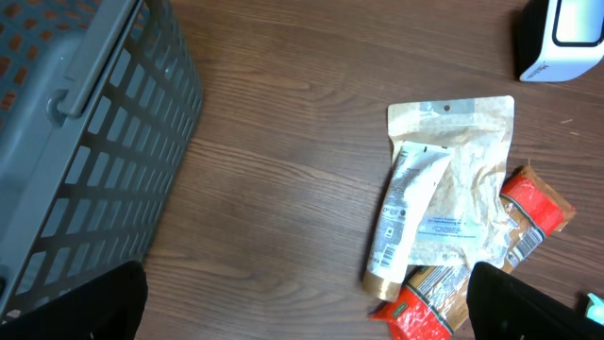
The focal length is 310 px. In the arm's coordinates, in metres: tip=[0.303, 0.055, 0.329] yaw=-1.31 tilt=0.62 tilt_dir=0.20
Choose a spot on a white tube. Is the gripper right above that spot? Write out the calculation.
White tube: at (425, 159)
Where the gripper would land: (291, 233)
Gap right in the image ≈ 0.176 m
Gap up in the image ≈ 0.101 m
Image right, in the arm's axes = (cos(yaw), sin(yaw)) = (cos(-1.31), sin(-1.31)) = (0.258, -0.966)
Image up, in the arm's axes = (-sin(yaw), cos(yaw)) = (0.966, 0.258)
Move = gap right * image right + gap up * image up = 0.176 * (0.258, -0.966) + 0.101 * (0.966, 0.258) = (0.143, -0.144) m
New position = tip + move = (0.303, 0.055) + (0.143, -0.144) = (0.446, -0.089) m
Length of the move = sqrt(0.143^2 + (-0.144)^2) = 0.203 m
Lined up (within 0.02 m)? 0.203 >= 0.02, so no
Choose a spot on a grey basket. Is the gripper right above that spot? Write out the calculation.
Grey basket: at (76, 56)
Where the gripper would land: (291, 233)
Gap right in the image ≈ -0.132 m
Gap up in the image ≈ 0.112 m
Image right, in the arm's axes = (cos(yaw), sin(yaw)) = (cos(-1.31), sin(-1.31)) = (0.258, -0.966)
Image up, in the arm's axes = (-sin(yaw), cos(yaw)) = (0.966, 0.258)
Move = gap right * image right + gap up * image up = -0.132 * (0.258, -0.966) + 0.112 * (0.966, 0.258) = (0.074, 0.156) m
New position = tip + move = (0.303, 0.055) + (0.074, 0.156) = (0.377, 0.211) m
Length of the move = sqrt(0.074^2 + 0.156^2) = 0.173 m
Lined up (within 0.02 m)? 0.173 >= 0.02, so no
